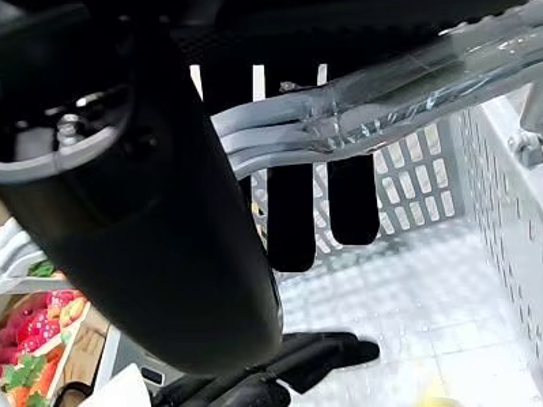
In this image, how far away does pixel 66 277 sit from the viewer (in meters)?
0.062

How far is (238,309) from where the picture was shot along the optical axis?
69mm

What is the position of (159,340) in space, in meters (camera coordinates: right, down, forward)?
(-0.019, 0.023, 0.069)

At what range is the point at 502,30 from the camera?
0.096 m

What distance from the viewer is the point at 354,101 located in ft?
0.298

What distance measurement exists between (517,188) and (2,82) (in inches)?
8.71

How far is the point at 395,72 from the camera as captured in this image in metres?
0.101

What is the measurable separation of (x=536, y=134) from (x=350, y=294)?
9.89 inches

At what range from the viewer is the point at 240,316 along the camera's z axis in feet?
0.229

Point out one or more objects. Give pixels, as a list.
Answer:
- basket handle (434, 83)

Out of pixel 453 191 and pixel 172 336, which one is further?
pixel 453 191

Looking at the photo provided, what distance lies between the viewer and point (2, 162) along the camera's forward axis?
0.051 meters

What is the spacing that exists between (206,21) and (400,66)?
5.9 cm

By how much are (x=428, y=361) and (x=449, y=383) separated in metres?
0.022

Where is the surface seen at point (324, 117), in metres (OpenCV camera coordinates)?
(0.012, -0.019, 0.091)

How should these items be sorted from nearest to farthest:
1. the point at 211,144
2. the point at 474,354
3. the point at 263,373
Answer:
the point at 211,144, the point at 263,373, the point at 474,354

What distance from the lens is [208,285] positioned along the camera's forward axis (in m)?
0.064

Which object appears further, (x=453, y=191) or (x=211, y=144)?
(x=453, y=191)
